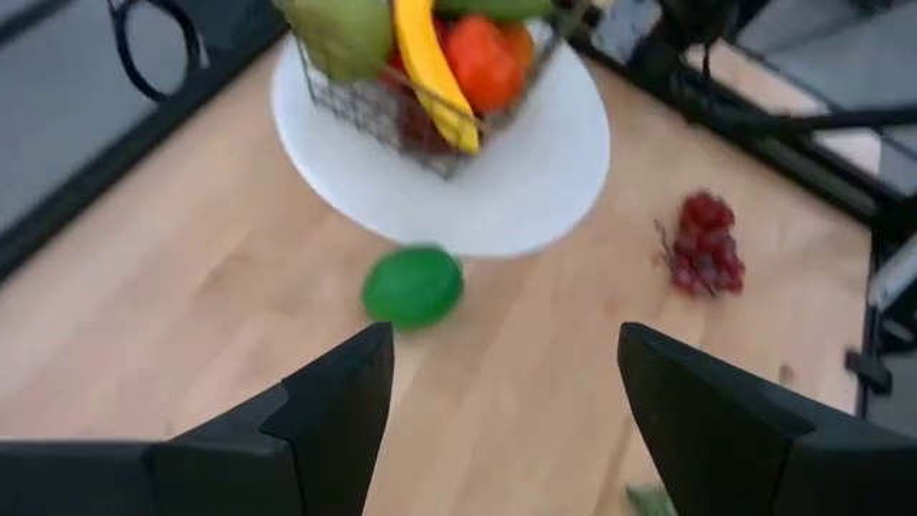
Question: For alignment with the green lime, what lateral step should the arm take?
[1] right by 4.7 cm [2] left by 4.7 cm
Answer: [2] left by 4.7 cm

